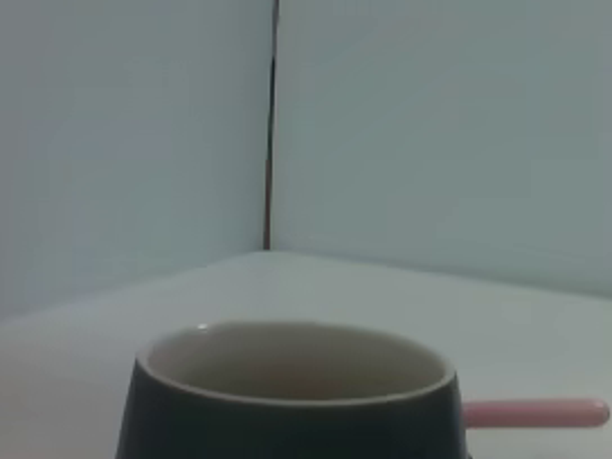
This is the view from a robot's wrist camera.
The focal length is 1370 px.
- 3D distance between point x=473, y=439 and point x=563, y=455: 3.8 centimetres
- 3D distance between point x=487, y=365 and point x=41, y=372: 22.0 centimetres
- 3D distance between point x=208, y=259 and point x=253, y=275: 4.3 centimetres
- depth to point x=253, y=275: 89.6 centimetres
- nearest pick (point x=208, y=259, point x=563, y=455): point x=563, y=455
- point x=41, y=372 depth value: 65.6 centimetres
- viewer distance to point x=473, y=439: 58.1 centimetres
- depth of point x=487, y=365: 69.7 centimetres
